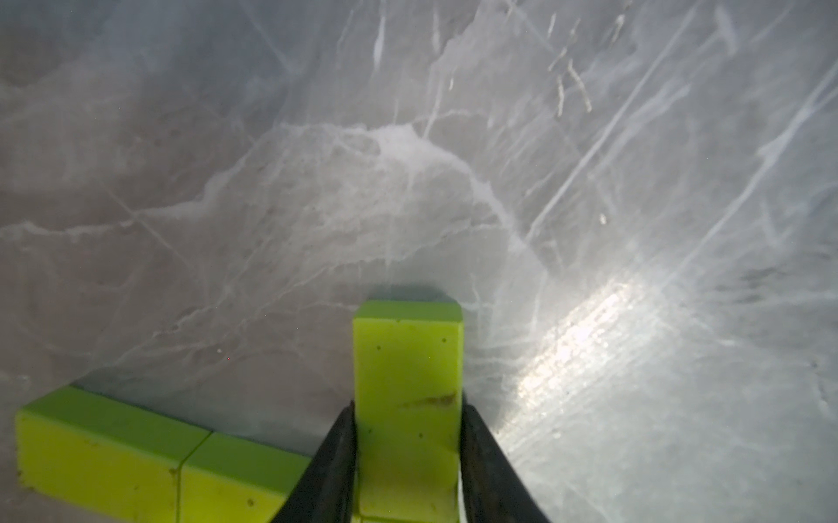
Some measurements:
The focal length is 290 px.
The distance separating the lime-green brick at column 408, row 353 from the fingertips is 3cm.
